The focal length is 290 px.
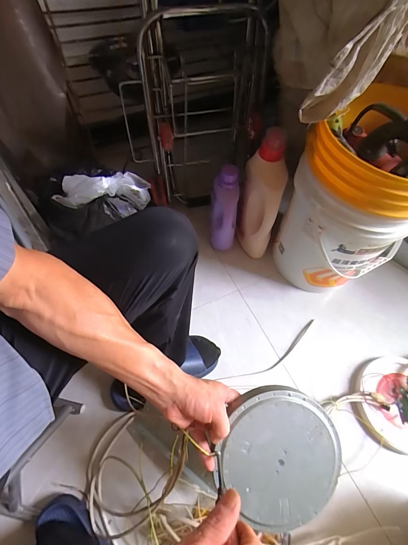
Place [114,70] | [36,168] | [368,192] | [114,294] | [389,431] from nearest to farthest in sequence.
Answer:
[114,294]
[368,192]
[389,431]
[114,70]
[36,168]

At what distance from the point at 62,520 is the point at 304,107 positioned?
2.985 feet

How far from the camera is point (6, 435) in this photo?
0.35 metres

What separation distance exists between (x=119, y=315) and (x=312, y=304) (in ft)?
2.12

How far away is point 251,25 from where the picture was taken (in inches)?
28.42

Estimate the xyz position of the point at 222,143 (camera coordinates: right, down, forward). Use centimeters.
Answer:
(6.1, -43.1, 97.4)

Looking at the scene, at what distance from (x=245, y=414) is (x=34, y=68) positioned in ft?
2.91

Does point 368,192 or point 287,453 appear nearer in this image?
point 287,453

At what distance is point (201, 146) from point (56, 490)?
1.02 m

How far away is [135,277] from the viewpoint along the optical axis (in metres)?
0.40

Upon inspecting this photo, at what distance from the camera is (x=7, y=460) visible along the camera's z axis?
34.0 centimetres

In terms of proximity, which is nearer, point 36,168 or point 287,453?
point 287,453

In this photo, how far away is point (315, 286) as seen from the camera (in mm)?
870

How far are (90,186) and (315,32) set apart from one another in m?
0.51

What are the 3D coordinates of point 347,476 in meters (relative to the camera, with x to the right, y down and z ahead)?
(0.324, 0.458, 0.658)

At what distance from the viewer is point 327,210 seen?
616 mm

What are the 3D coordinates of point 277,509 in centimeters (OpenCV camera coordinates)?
(10.6, 34.0, 42.1)

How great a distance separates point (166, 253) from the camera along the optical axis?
399 mm

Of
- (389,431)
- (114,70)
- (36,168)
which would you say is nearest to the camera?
(389,431)

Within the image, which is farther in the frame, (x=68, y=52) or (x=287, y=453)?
(x=68, y=52)

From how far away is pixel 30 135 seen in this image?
0.86 meters

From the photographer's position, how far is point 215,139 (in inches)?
38.01

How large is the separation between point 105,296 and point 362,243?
551 millimetres
